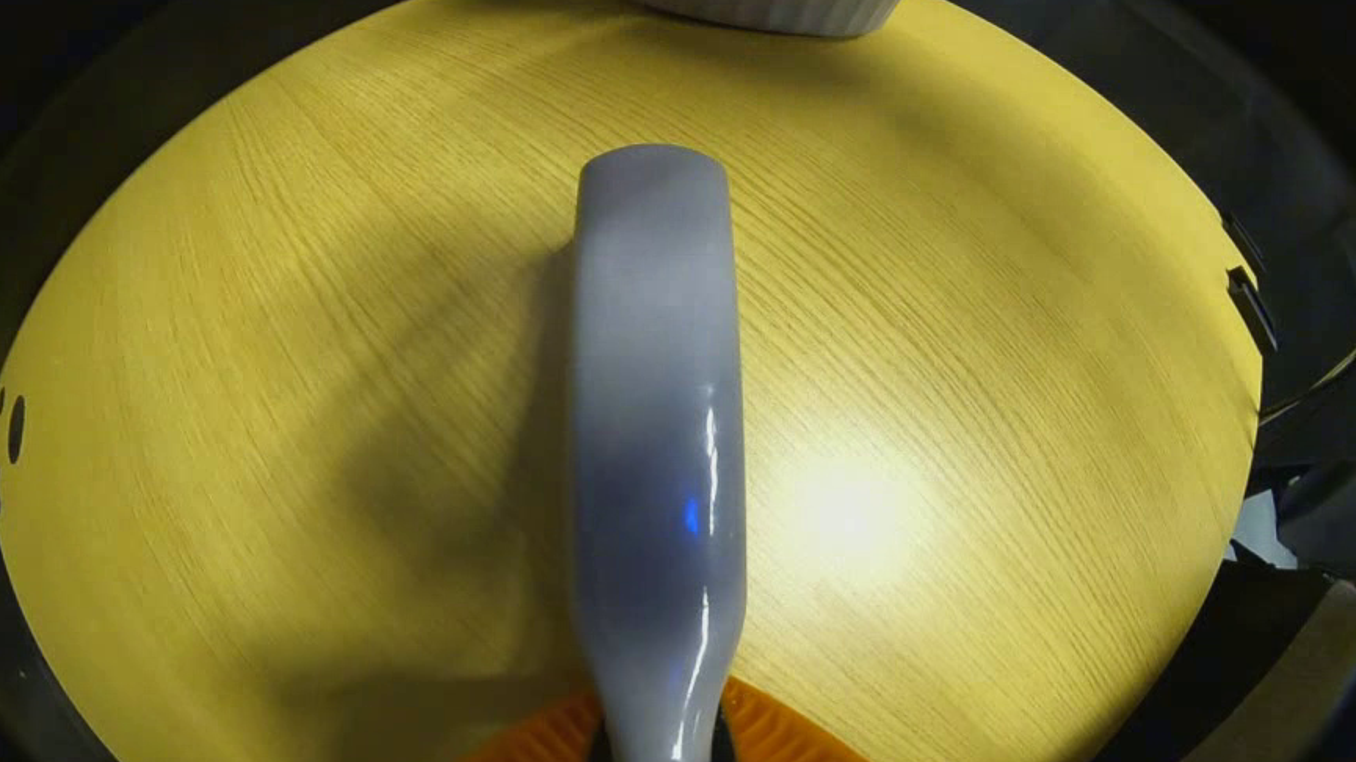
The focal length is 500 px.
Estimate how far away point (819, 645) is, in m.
0.156
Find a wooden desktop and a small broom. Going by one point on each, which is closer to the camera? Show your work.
Wooden desktop: pixel (292, 348), depth ≈ 14.6 cm
Small broom: pixel (656, 475), depth ≈ 9.6 cm
Comparison: 9.6 < 14.6
Closer to the camera: small broom
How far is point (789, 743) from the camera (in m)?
0.092
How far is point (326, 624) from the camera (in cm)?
14.5
